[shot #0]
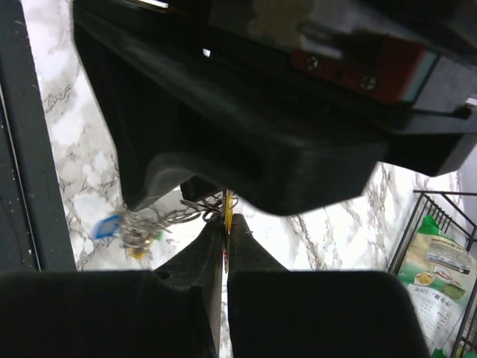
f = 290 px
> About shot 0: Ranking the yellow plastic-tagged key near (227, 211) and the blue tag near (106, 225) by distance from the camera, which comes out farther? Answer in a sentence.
Between the yellow plastic-tagged key near (227, 211) and the blue tag near (106, 225), the one lying at greater depth is the blue tag.
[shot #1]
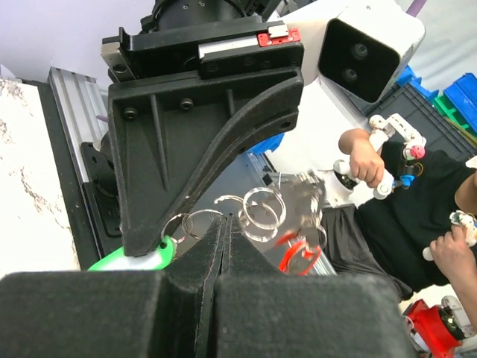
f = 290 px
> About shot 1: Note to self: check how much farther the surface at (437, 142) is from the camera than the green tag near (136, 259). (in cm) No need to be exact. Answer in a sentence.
From the viewpoint, the surface at (437, 142) is farther than the green tag near (136, 259) by approximately 163 cm.
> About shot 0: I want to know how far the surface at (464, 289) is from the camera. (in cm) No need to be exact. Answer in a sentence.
From where the picture was taken, the surface at (464, 289) is about 43 cm away.
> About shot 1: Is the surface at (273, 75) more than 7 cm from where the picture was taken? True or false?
True.
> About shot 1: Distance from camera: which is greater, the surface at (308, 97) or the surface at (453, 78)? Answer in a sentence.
Comparing the surface at (453, 78) and the surface at (308, 97), the more distant object is the surface at (308, 97).
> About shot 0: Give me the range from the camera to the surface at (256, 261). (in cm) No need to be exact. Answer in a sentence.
Relative to the camera, the surface at (256, 261) sits at a depth of 9 cm.
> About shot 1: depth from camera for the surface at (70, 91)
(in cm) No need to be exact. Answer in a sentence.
The estimated depth of the surface at (70, 91) from the camera is 61 cm.
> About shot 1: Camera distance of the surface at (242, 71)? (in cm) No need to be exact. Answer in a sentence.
The picture puts the surface at (242, 71) at a depth of 14 cm.
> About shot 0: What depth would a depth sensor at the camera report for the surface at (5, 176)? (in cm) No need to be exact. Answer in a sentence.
Relative to the camera, the surface at (5, 176) sits at a depth of 31 cm.
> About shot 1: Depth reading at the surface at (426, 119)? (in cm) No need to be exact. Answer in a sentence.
The camera is separated from the surface at (426, 119) by 183 cm.
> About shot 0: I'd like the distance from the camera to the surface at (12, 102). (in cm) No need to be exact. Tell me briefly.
The surface at (12, 102) sits 31 cm from the camera.
